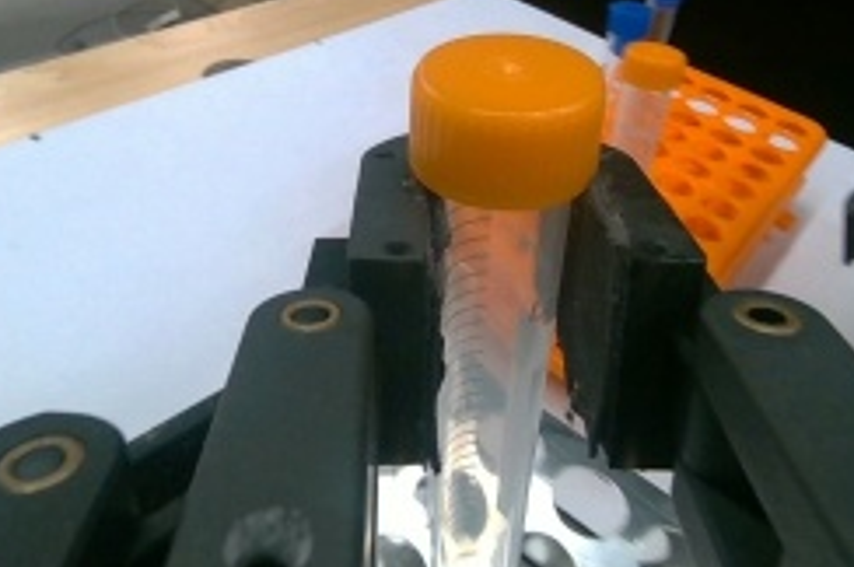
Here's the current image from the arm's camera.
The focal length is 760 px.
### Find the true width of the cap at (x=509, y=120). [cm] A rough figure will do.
Somewhere near 2 cm.

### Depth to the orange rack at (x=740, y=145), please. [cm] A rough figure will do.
Approximately 39 cm.

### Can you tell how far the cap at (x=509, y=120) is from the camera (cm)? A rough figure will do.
Somewhere near 8 cm.

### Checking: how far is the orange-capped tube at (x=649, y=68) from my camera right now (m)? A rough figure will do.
Around 0.26 m.

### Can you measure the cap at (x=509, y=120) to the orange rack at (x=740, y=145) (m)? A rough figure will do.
Around 0.35 m.

